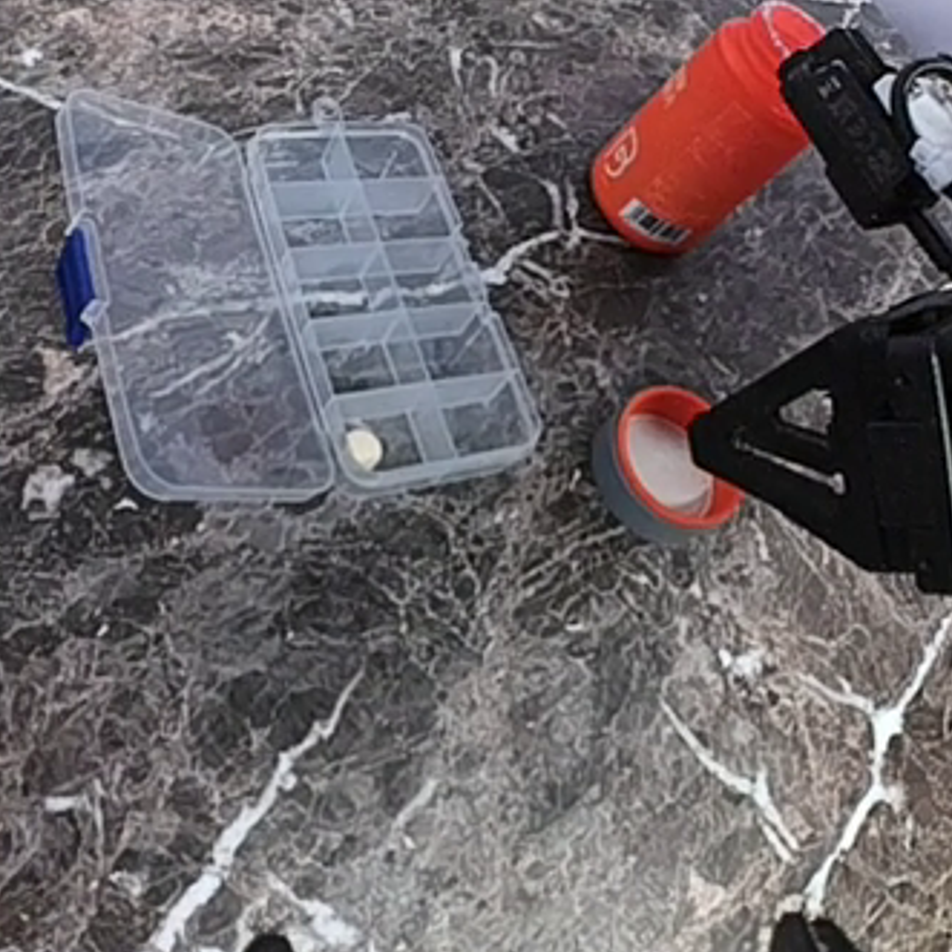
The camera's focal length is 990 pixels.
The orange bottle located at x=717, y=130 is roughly two inches across.
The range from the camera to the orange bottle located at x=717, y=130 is thirteen inches.
